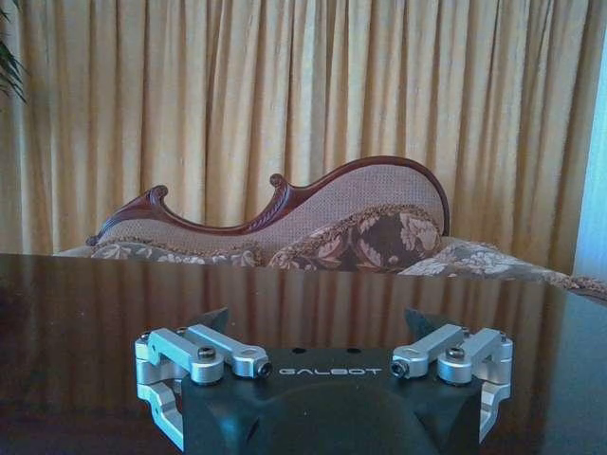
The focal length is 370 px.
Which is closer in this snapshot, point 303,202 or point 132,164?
point 303,202

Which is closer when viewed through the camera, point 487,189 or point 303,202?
point 303,202

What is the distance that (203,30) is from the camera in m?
2.139

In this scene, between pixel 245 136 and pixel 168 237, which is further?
pixel 245 136

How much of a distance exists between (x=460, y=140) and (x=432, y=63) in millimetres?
488

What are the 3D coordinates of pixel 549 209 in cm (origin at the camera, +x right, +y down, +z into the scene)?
(153.4, -12.8, 225.6)

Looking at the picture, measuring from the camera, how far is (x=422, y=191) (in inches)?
65.86

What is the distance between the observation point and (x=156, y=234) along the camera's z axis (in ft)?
5.516

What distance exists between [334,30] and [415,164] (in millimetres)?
1033

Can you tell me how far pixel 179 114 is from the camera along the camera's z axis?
2221mm

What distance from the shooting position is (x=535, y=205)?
2281 millimetres

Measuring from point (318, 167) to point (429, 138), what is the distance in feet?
2.268

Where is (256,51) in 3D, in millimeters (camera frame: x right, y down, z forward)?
(-250, -1046, 2166)

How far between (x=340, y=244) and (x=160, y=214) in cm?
87.1

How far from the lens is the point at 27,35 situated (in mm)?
2155

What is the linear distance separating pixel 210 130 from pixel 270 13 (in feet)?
2.492

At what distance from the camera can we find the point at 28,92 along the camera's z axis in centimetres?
218.8

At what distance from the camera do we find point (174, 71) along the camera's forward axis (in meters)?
2.188

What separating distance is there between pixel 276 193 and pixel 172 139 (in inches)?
35.91

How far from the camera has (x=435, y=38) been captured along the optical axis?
7.084 feet

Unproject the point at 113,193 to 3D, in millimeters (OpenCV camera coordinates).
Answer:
(-1151, -223, 2287)
